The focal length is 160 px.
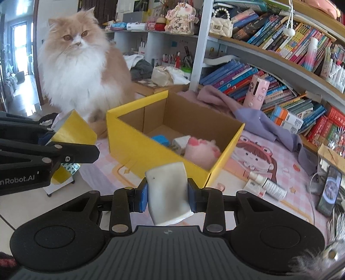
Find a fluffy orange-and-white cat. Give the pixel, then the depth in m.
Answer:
[79, 71], 0.303 m

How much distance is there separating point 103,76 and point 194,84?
0.509 metres

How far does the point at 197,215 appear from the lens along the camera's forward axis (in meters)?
0.284

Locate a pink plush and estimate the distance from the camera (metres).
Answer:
(201, 150), 0.326 metres

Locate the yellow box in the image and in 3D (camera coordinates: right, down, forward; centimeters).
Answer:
(138, 138), at (-5.1, -0.8, 27.7)

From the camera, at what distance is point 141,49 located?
1.005 metres

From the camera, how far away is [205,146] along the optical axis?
0.337 metres

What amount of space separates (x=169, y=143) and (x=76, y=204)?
0.365 meters

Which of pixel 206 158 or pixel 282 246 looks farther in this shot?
pixel 206 158

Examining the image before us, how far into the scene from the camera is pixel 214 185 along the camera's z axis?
0.348 metres

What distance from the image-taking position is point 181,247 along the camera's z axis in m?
0.045

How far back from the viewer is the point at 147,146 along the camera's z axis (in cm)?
27.1

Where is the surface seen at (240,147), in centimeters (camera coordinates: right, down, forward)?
(23.7, 1.4, 48.7)

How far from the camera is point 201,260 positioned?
0.128 feet

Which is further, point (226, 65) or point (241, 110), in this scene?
point (226, 65)

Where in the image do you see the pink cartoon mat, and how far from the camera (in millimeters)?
(254, 157), 453 millimeters

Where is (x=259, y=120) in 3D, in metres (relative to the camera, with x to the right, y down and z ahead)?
(0.365, -0.088, 0.556)

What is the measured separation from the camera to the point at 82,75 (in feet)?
1.034

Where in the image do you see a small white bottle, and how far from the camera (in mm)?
[267,185], 331 mm

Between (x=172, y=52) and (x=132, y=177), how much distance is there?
1.039 m

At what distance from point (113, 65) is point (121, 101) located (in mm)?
108
